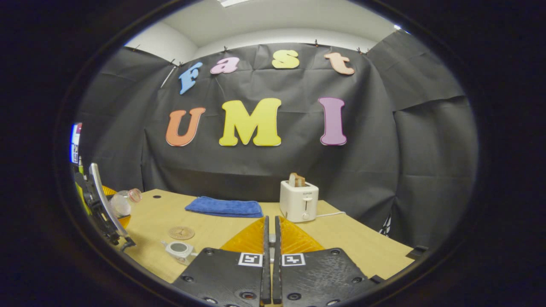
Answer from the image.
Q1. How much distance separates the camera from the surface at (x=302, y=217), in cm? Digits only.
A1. 50.6

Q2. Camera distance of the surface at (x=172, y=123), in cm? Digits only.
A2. 80.5

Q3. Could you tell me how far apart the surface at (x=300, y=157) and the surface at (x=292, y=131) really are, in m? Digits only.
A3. 0.161

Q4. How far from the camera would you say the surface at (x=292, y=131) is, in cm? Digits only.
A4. 72.7

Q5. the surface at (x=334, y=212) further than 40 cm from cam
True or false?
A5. True.

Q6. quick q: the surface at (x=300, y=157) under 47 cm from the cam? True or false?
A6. False.

